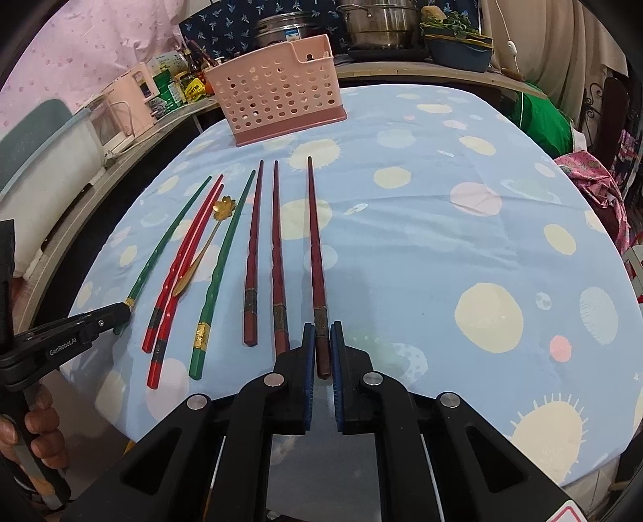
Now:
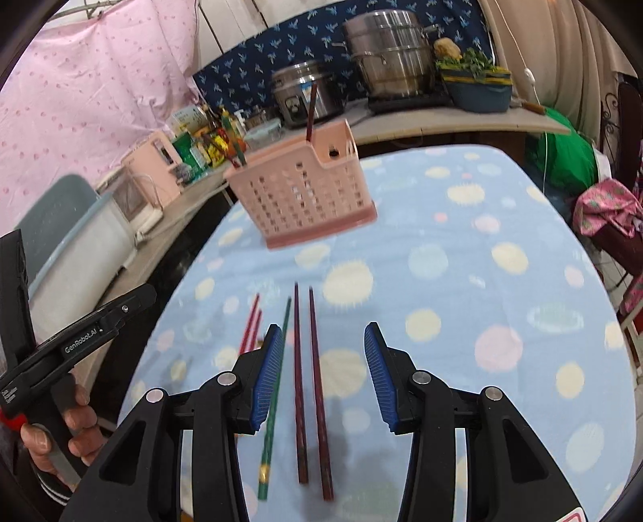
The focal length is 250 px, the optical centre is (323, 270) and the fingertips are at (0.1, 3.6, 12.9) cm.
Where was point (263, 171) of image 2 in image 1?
[242, 66]
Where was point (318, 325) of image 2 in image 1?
[281, 184]
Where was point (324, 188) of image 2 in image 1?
[298, 84]
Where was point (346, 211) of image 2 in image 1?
[317, 107]
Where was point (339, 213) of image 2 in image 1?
[310, 108]
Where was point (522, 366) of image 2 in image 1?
[504, 214]
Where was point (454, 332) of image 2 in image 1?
[426, 184]
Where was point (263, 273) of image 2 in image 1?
[229, 161]
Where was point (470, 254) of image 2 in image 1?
[438, 137]
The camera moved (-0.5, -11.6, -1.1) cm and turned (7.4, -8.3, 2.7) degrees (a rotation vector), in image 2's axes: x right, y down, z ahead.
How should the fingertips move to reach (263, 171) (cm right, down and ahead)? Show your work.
Match in image 1: (242, 66)
Lens distortion: too large to triangulate
Depth by eye ≈ 30.5 cm
Right of the camera ≈ -7.9 cm
Down from the camera ≈ -13.1 cm
Offset = (right, down, depth) - fingertips = (-7.9, -13.1, 30.5) - (0.1, 3.6, 12.9) = (-8.0, -16.7, 17.6) cm
If I closed now, would that point be between the fingertips? no
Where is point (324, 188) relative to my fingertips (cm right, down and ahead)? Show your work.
Match in image 1: (298, 84)
Lens distortion: too large to triangulate
Depth by eye ≈ 32.8 cm
Right of the camera ≈ 0.1 cm
Down from the camera ≈ -11.1 cm
Offset = (right, down, depth) - fingertips = (0.1, -11.1, 32.8) - (0.1, 3.6, 12.9) = (0.0, -14.7, 19.9) cm
If I closed now, would that point be between the fingertips? no
